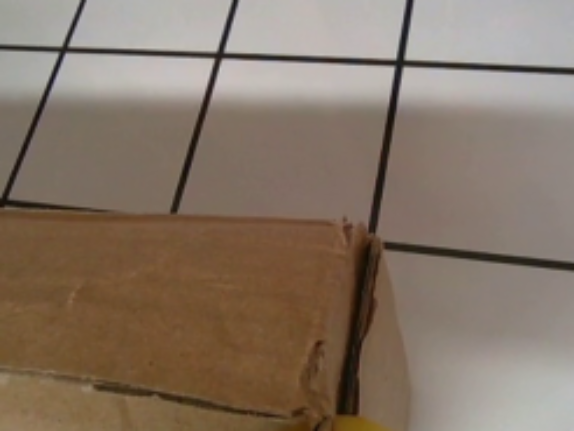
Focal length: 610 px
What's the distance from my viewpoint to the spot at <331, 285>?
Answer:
98 mm
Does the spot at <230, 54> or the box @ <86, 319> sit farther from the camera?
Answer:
the spot at <230, 54>
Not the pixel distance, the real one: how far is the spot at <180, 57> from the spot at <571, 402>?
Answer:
262 mm
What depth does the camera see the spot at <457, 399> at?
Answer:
241 mm
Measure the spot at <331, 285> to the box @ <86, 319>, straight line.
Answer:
43 mm
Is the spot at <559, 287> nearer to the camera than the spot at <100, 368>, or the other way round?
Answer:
the spot at <100, 368>
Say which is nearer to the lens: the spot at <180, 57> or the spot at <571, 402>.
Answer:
the spot at <571, 402>
